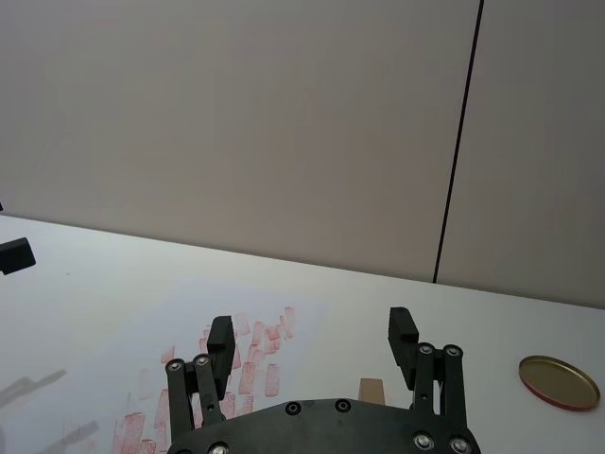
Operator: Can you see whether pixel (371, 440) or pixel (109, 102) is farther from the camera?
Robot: Pixel (109, 102)
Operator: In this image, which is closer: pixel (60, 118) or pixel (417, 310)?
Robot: Pixel (417, 310)
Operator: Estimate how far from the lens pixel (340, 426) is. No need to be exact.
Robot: 10 cm
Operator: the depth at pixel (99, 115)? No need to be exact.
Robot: 58 cm
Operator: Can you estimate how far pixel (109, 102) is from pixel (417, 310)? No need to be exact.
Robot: 54 cm
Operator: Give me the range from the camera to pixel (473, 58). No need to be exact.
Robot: 41 cm
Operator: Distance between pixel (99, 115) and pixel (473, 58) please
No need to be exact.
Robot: 54 cm
